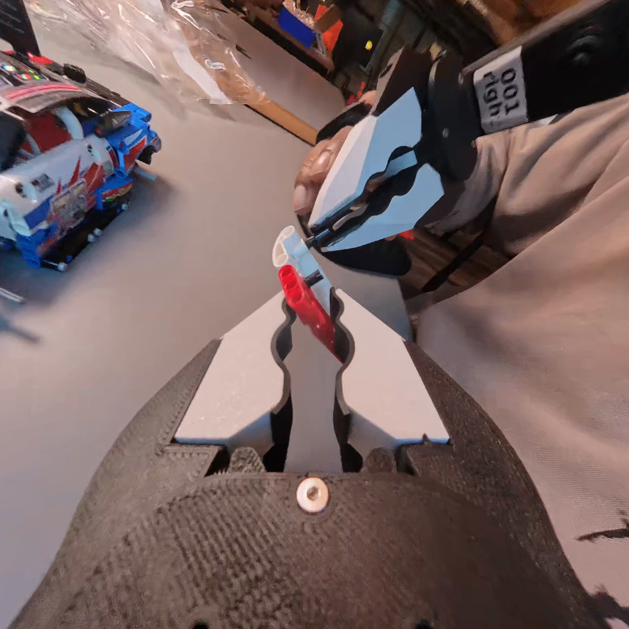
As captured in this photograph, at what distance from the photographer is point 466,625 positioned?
0.04 meters

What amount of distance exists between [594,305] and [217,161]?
0.41 metres

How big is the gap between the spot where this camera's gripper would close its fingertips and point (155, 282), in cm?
12.5

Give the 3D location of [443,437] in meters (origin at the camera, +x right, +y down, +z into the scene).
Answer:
(0.031, 0.030, 0.064)

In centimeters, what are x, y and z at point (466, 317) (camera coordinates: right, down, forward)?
(14.8, 0.3, 25.8)

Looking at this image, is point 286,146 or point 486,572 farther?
point 286,146

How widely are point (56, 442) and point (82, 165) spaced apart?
0.17 metres

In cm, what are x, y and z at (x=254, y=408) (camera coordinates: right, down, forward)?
(-1.6, 2.5, 7.1)

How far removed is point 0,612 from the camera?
0.09 meters

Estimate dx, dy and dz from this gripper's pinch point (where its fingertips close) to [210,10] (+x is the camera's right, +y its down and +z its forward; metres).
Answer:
(-0.183, -0.519, 0.311)

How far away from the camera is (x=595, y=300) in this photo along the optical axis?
0.564ft

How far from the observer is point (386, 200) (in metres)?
0.15

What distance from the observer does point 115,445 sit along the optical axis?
6.2cm

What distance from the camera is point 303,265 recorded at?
0.13m

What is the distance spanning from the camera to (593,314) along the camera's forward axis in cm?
16.9

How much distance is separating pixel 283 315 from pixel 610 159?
332mm

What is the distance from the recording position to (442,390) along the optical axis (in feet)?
0.25

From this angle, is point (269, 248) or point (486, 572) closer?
point (486, 572)

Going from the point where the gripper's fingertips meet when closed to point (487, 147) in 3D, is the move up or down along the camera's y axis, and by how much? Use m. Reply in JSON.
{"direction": "up", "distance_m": 0.171}

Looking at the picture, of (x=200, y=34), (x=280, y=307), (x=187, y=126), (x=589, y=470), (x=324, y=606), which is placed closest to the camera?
(x=324, y=606)

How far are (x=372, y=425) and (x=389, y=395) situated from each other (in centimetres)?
1.1

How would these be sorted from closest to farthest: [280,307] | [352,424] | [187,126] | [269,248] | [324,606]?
1. [324,606]
2. [352,424]
3. [280,307]
4. [269,248]
5. [187,126]

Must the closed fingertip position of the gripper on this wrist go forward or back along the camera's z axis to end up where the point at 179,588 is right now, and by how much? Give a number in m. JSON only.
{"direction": "back", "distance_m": 0.113}

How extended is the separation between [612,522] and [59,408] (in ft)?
0.92

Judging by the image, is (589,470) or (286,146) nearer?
(589,470)

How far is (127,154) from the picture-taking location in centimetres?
20.4

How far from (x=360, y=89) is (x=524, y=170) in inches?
214.41
